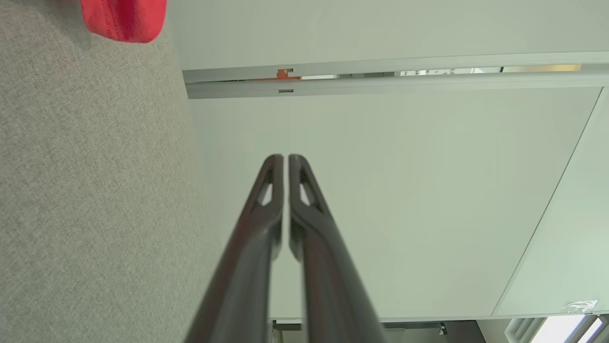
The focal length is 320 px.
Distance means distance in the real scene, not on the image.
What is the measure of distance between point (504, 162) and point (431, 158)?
204 mm

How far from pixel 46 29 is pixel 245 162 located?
70.2 centimetres

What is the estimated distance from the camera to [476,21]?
26.23 inches

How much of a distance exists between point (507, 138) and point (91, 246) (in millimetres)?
938

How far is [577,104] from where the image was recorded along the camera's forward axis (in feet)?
2.620

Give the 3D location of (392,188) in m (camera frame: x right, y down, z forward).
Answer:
(0.252, 0.045, 0.935)

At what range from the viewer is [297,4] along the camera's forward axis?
0.631m

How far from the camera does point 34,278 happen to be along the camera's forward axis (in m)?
0.163

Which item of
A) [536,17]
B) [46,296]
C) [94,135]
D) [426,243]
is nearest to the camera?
[46,296]

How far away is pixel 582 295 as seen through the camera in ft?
4.234

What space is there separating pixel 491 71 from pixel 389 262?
674mm

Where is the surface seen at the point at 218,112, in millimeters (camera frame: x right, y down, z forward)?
(-211, -151, 777)

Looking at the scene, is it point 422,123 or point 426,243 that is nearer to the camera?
point 422,123

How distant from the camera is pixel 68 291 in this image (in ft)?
0.616

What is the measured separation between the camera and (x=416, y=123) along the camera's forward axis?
811 mm

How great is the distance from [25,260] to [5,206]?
0.032 m

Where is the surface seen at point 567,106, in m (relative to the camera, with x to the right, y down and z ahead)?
(0.645, -0.159, 0.803)

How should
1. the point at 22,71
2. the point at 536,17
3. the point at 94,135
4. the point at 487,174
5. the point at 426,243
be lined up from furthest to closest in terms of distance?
the point at 426,243, the point at 487,174, the point at 536,17, the point at 94,135, the point at 22,71

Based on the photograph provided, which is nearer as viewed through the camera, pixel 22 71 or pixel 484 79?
pixel 22 71

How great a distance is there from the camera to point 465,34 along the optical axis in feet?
2.238

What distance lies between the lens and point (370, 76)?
0.733 meters

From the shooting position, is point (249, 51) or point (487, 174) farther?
point (487, 174)

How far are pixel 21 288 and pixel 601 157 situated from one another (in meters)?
1.225
